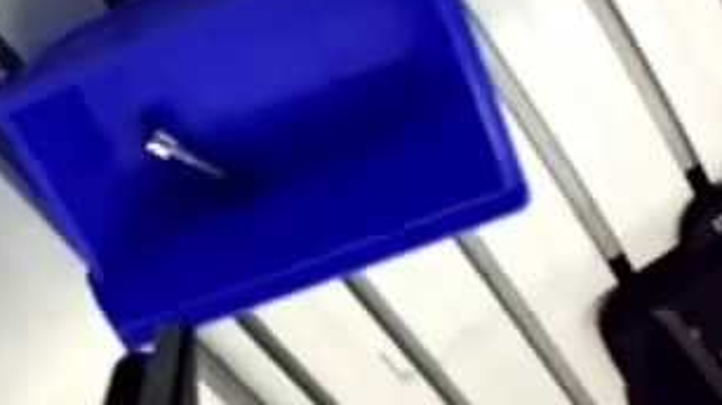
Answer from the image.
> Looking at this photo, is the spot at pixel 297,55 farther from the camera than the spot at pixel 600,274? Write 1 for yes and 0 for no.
0
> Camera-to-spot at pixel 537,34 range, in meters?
0.344m
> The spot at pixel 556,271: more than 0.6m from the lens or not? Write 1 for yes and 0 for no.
0
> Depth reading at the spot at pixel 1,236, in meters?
0.358m
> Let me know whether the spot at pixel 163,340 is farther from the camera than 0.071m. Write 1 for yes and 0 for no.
1
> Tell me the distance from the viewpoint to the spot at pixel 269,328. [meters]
0.399m
